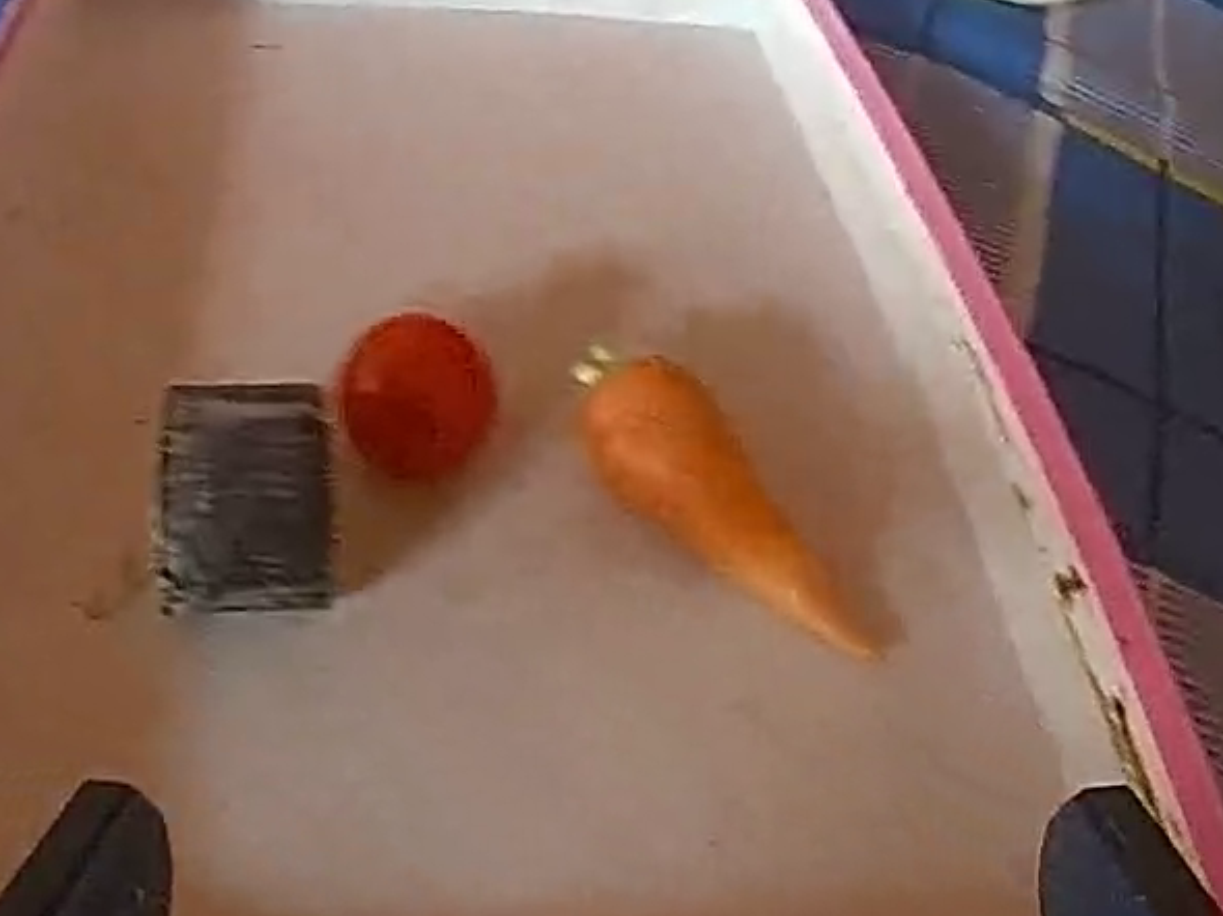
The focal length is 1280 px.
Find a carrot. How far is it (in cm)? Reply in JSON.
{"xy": [714, 502], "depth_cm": 19.7}
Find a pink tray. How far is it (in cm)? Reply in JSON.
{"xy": [1031, 421], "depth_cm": 20.5}
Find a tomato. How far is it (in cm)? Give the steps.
Position in the image: (415, 396)
Edge pixels: (416, 311), (416, 485)
Size in the image = 485 - 311 = 174 px
Real size: about 2.7 cm
Distance from the camera = focal length * real size / size in the image = 1280 * 2.7 / 174 = 19.9 cm
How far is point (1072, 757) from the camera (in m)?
0.18
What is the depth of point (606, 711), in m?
0.18
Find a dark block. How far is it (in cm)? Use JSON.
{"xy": [245, 496], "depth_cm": 16.7}
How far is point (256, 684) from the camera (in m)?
0.18
